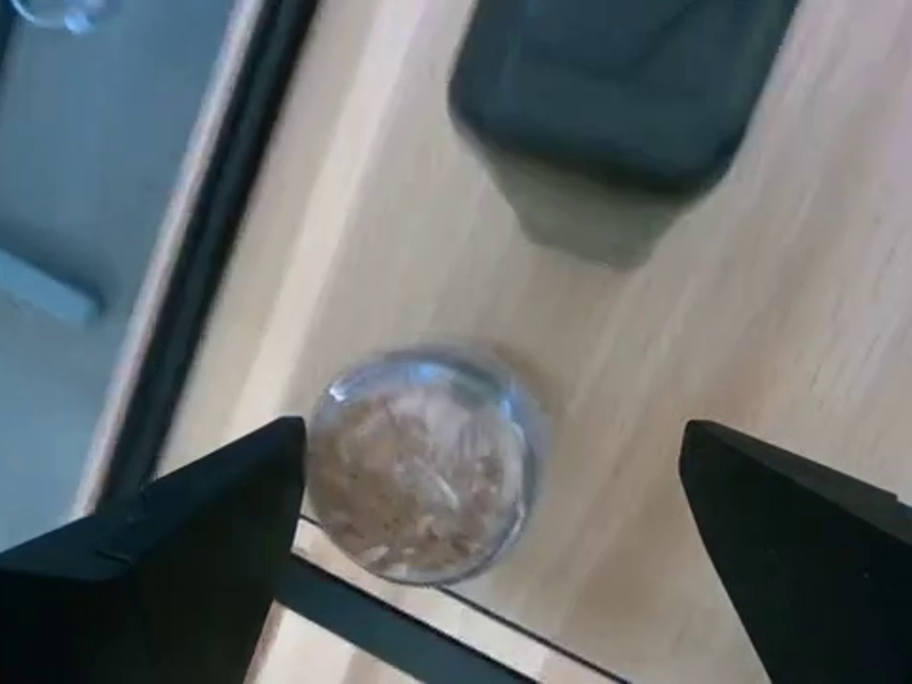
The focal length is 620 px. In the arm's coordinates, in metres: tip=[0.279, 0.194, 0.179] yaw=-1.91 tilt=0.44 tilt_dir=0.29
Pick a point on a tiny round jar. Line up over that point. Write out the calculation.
Tiny round jar: pixel (428, 462)
Going straight down, the gripper lands at: (491, 455)
Error right in the picture ≈ -0.008 m
Error up in the picture ≈ 0.000 m
Picture right, in the arm's axes = (cos(yaw), sin(yaw)) = (cos(-1.91), sin(-1.91)) = (-0.333, -0.943)
Picture up, in the arm's axes = (-sin(yaw), cos(yaw)) = (0.943, -0.333)
Move = error right × picture right + error up × picture up = -0.008 × (-0.333, -0.943) + 0.000 × (0.943, -0.333) = (0.003, 0.008) m
Target = tip + move = (0.279, 0.194) + (0.003, 0.008) = (0.282, 0.202) m
Length of the move = √(0.003² + 0.008²) = 0.009 m
Lined up to begin with (within 0.02 m)? 0.009 < 0.02, so yes
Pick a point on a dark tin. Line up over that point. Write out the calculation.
Dark tin: pixel (620, 95)
Going straight down, the gripper lands at: (491, 455)
Error right in the picture ≈ 0.021 m
Error up in the picture ≈ 0.045 m
Picture right, in the arm's axes = (cos(yaw), sin(yaw)) = (cos(-1.91), sin(-1.91)) = (-0.333, -0.943)
Picture up, in the arm's axes = (-sin(yaw), cos(yaw)) = (0.943, -0.333)
Move = error right × picture right + error up × picture up = 0.021 × (-0.333, -0.943) + 0.045 × (0.943, -0.333) = (0.035, -0.035) m
Target = tip + move = (0.279, 0.194) + (0.035, -0.035) = (0.314, 0.159) m
Length of the move = √(0.035² + (-0.035)²) = 0.049 m
Lined up to begin with (within 0.02 m)? 0.049 ≥ 0.02, so no
